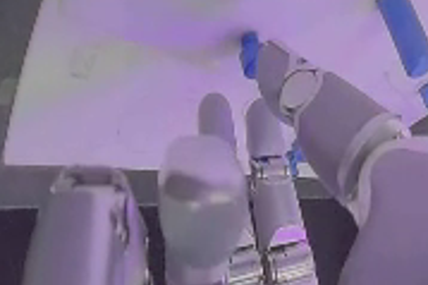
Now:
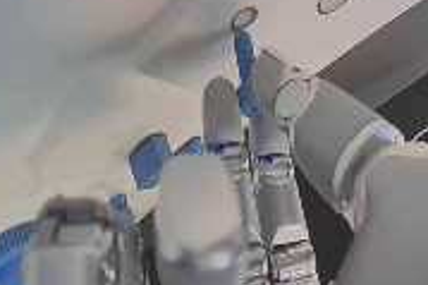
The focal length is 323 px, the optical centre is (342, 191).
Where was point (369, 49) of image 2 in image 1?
out of view
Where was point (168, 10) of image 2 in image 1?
out of view
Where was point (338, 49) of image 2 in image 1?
out of view
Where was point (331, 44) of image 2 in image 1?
out of view
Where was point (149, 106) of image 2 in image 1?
out of view
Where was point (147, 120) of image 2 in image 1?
out of view
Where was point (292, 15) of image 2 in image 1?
out of view
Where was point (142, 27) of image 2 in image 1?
out of view
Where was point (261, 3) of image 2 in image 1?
out of view
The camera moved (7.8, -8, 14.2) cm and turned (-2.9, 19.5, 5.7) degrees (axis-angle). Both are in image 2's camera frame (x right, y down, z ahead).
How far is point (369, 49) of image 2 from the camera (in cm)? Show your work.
Same point in image 1: out of view, so can't triangulate
Depth ~ 29.3 cm
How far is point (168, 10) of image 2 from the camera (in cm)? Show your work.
Same point in image 1: out of view, so can't triangulate
Depth ~ 9.6 cm
